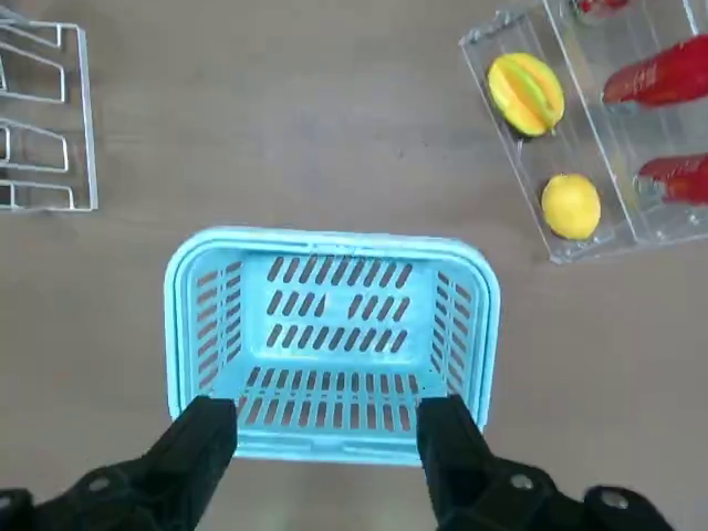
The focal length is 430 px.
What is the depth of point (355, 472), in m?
0.642
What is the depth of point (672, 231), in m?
0.566
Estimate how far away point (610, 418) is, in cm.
62.3
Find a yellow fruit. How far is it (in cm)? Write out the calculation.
Location: (571, 205)
Endpoints: (571, 174), (571, 240)
Span in the image = 240 - 174 = 66 px
Real span ~ 8.1 cm
Depth = focal length * real span / span in the image = 430 * 8.1 / 66 = 52.8 cm
